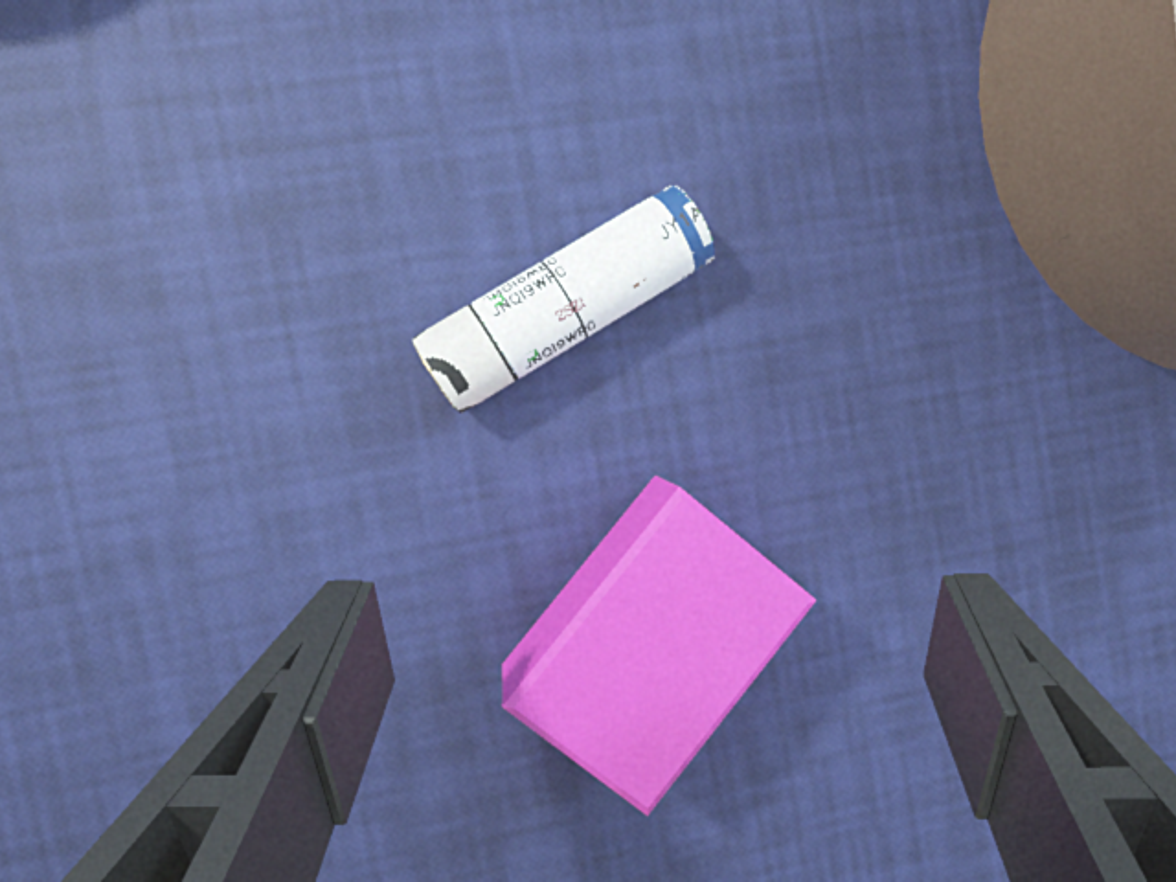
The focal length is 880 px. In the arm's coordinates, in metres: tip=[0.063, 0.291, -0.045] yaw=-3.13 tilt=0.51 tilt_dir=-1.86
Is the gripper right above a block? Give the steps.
Block: at (651, 644)
Where the gripper would land: (637, 598)
Error right in the picture ~ 0.002 m
Error up in the picture ~ -0.007 m
Picture right, in the arm's axes = (cos(yaw), sin(yaw)) = (cos(-3.13), sin(-3.13)) = (-1.000, -0.012)
Picture up, in the arm's axes = (-sin(yaw), cos(yaw)) = (0.012, -1.000)
Move = error right * picture right + error up * picture up = 0.002 * (-1.000, -0.012) + (-0.007) * (0.012, -1.000) = (-0.002, 0.007) m
Target = tip + move = (0.063, 0.291) + (-0.002, 0.007) = (0.061, 0.298) m
Length of the move = sqrt((-0.002)**2 + 0.007**2) = 0.007 m
Lined up (within 0.02 m)? 0.007 < 0.02, so yes
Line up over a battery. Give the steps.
Battery: at (566, 298)
Where the gripper would land: (637, 598)
Error right in the picture ~ -0.009 m
Error up in the picture ~ 0.046 m
Picture right, in the arm's axes = (cos(yaw), sin(yaw)) = (cos(-3.13), sin(-3.13)) = (-1.000, -0.012)
Picture up, in the arm's axes = (-sin(yaw), cos(yaw)) = (0.012, -1.000)
Move = error right * picture right + error up * picture up = -0.009 * (-1.000, -0.012) + 0.046 * (0.012, -1.000) = (0.010, -0.046) m
Target = tip + move = (0.063, 0.291) + (0.010, -0.046) = (0.073, 0.245) m
Length of the move = sqrt(0.010**2 + (-0.046)**2) = 0.047 m
Lined up before moving (within 0.02 m)? 0.047 >= 0.02, so no
